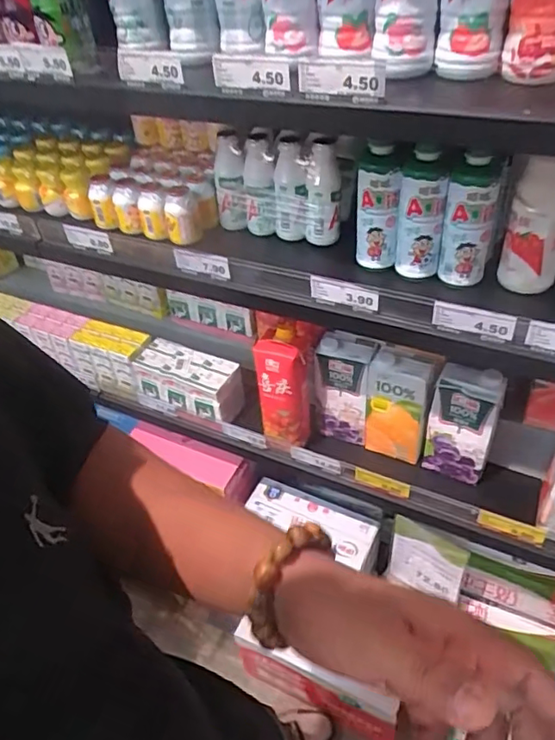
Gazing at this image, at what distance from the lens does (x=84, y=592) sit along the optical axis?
335 millimetres

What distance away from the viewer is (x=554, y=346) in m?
0.605

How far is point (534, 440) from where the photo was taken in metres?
0.852

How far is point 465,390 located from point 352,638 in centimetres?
59.0

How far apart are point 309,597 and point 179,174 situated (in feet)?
2.413

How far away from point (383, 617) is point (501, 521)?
626 millimetres

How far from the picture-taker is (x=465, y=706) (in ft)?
0.752

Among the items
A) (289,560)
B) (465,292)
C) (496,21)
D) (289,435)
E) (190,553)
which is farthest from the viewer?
(289,435)

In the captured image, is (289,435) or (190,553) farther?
(289,435)

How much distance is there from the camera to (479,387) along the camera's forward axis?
79.6 centimetres

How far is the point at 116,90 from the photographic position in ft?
2.129

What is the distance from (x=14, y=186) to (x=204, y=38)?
473 mm

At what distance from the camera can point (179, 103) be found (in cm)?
62.3

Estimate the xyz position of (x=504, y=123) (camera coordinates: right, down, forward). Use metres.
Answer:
(0.197, -0.213, 0.483)

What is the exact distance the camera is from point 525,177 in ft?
2.045

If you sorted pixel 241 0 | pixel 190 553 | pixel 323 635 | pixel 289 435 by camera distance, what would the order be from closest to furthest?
pixel 323 635
pixel 190 553
pixel 241 0
pixel 289 435

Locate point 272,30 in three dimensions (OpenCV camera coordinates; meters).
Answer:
(-0.005, -0.370, 0.608)

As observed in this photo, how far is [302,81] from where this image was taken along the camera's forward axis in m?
0.552

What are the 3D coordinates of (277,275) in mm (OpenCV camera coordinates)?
(1, -123, 728)

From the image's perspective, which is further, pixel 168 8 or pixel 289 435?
pixel 289 435

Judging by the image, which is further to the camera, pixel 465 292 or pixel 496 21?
pixel 465 292

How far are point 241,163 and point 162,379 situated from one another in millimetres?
408

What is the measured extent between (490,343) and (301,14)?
41.8 centimetres
